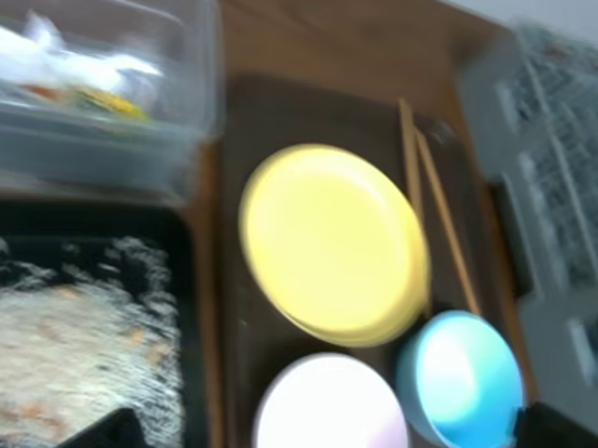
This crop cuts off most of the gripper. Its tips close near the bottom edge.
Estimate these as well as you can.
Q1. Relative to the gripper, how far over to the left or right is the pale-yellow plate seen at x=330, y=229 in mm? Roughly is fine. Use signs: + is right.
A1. 4

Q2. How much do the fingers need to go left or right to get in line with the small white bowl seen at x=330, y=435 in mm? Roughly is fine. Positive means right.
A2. 3

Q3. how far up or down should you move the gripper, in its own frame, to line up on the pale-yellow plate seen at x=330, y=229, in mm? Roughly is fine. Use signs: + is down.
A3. 99

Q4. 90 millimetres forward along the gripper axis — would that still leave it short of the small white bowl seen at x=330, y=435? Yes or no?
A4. yes

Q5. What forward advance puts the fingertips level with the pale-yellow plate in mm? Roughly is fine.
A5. 344

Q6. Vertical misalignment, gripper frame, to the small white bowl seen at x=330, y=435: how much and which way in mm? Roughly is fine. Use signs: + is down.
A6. 212

